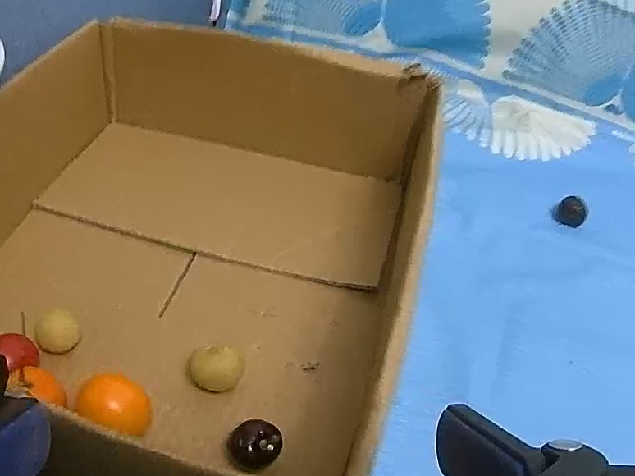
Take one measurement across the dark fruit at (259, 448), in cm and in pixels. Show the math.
True span ≈ 2.5 cm
Edge pixels: (237, 426), (273, 462)
Span in pixels = sqrt((273 - 237)^2 + (462 - 426)^2) = 51 px
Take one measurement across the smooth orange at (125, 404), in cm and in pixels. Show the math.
True span ≈ 3.8 cm
Edge pixels: (80, 389), (151, 414)
Span in pixels = sqrt((151 - 80)^2 + (414 - 389)^2) = 75 px
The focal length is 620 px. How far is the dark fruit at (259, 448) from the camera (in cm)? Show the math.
Distance from the camera = focal length * true span / span in pixels = 620 * 2.5 / 51 = 30.4 cm
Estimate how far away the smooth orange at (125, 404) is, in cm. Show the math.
Distance from the camera = focal length * true span / span in pixels = 620 * 3.8 / 75 = 31.4 cm
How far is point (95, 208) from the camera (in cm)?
45.3
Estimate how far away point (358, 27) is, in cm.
69.0
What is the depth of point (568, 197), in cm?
49.7
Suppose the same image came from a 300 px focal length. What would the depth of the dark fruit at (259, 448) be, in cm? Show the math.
Distance from the camera = focal length * true span / span in pixels = 300 * 2.5 / 51 = 14.7 cm
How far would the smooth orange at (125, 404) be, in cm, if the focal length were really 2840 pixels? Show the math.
Distance from the camera = focal length * true span / span in pixels = 2840 * 3.8 / 75 = 143.9 cm
